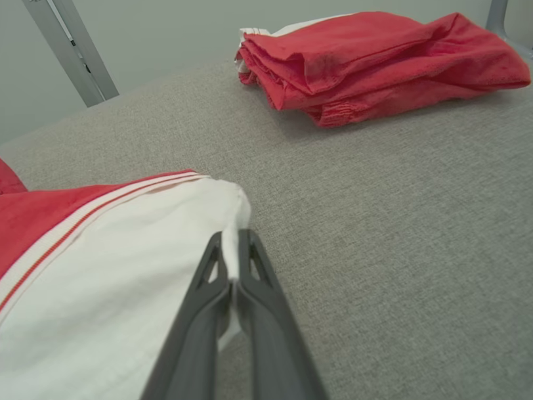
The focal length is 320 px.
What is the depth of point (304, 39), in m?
0.263
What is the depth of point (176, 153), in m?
0.251
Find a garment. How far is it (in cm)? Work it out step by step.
Location: (361, 66)
Opposite edges: (257, 84), (506, 44)
Apparent size = √((506 - 257)² + (84 - 44)²) = 252 px
Actual size ≈ 15.8 cm
Depth = focal length · actual size / apparent size = 320 · 15.8 / 252 = 20.1 cm
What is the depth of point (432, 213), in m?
0.165
